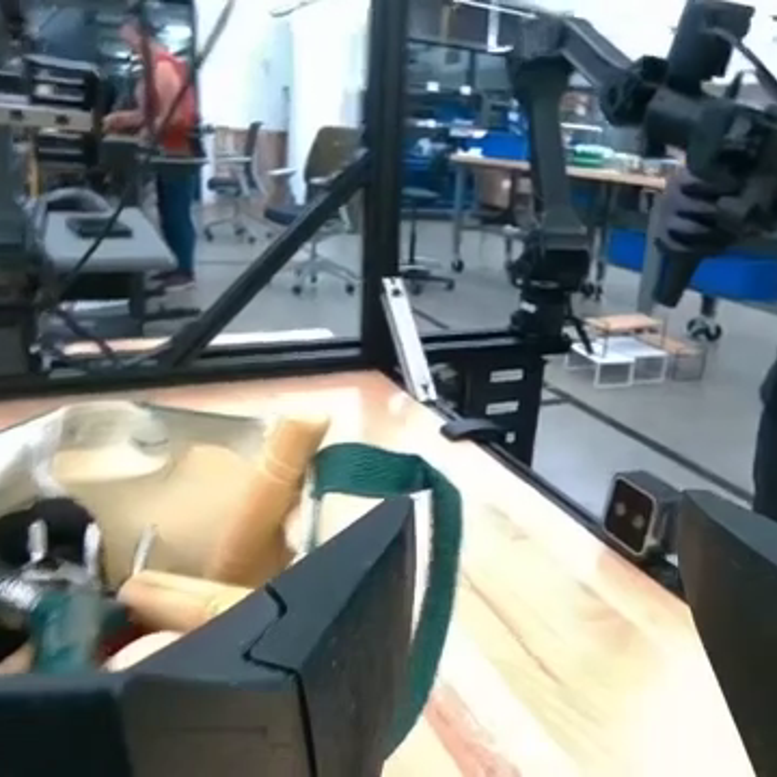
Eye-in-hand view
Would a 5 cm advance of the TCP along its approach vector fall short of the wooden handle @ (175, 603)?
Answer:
Yep
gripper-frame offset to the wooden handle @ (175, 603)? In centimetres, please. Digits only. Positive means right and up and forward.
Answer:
-9.5, -6.6, 6.6
